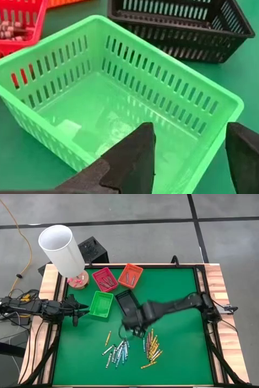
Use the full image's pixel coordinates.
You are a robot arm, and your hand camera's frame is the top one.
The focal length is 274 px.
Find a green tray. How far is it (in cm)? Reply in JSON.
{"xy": [113, 94], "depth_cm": 26.0}
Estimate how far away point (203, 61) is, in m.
0.33
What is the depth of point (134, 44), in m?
0.24
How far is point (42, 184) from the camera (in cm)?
19.2
